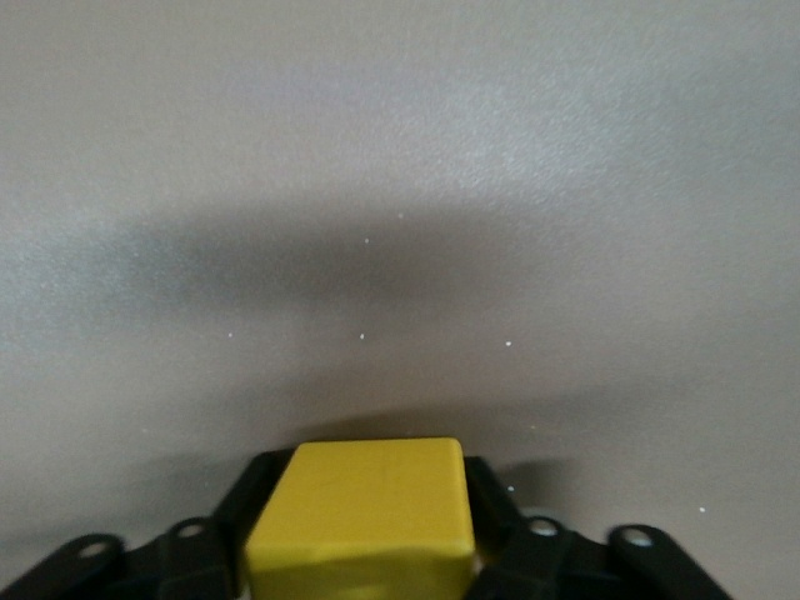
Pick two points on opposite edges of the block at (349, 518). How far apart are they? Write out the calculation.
True size ≈ 5.1 cm
Endpoints: (259, 518), (471, 518)
Apparent size = 471 - 259 = 212 px
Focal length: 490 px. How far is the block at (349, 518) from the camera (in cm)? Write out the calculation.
Depth = focal length · true size / apparent size = 490 · 5.1 / 212 = 11.8 cm
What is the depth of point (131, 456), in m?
0.155
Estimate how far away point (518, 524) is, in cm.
11.3
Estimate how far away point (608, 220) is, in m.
0.135
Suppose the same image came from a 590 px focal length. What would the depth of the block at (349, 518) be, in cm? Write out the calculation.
Depth = focal length · true size / apparent size = 590 · 5.1 / 212 = 14.2 cm
